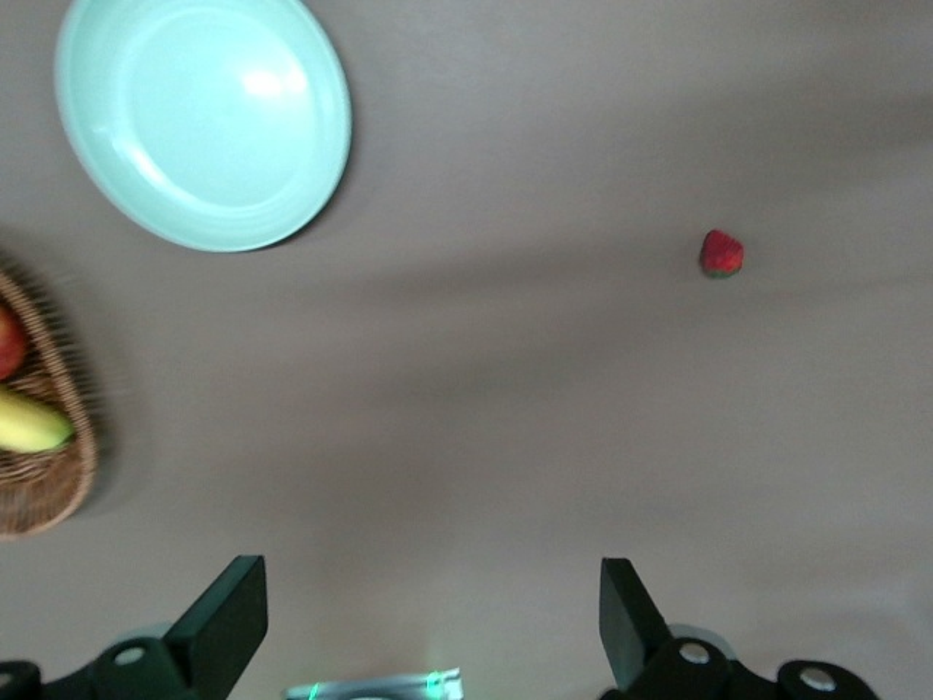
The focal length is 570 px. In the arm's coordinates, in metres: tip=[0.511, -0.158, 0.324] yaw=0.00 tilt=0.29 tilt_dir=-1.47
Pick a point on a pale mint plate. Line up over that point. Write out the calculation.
Pale mint plate: at (206, 108)
Spot straight below the gripper: (445, 283)
Offset right in the image ≈ -0.173 m
Offset up in the image ≈ 0.139 m
Image right, in the arm's axes = (cos(yaw), sin(yaw)) = (cos(0.00), sin(0.00)) = (1.000, 0.000)
Image up, in the arm's axes = (-sin(yaw), cos(yaw)) = (0.000, 1.000)
Move = offset right * image right + offset up * image up = -0.173 * (1.000, 0.000) + 0.139 * (0.000, 1.000) = (-0.173, 0.139) m
Target = tip + move = (0.511, -0.158) + (-0.173, 0.139) = (0.338, -0.019) m
Distance to move = sqrt((-0.173)^2 + 0.139^2) = 0.222 m
Lined up already (within 0.02 m)? 0.222 >= 0.02, so no
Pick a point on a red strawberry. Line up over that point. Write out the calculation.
Red strawberry: at (723, 254)
Spot straight below the gripper: (445, 283)
Offset right in the image ≈ 0.223 m
Offset up in the image ≈ 0.025 m
Image right, in the arm's axes = (cos(yaw), sin(yaw)) = (cos(0.00), sin(0.00)) = (1.000, 0.000)
Image up, in the arm's axes = (-sin(yaw), cos(yaw)) = (0.000, 1.000)
Move = offset right * image right + offset up * image up = 0.223 * (1.000, 0.000) + 0.025 * (0.000, 1.000) = (0.223, 0.025) m
Target = tip + move = (0.511, -0.158) + (0.223, 0.025) = (0.734, -0.133) m
Distance to move = sqrt(0.223^2 + 0.025^2) = 0.224 m
Lined up already (within 0.02 m)? 0.224 >= 0.02, so no
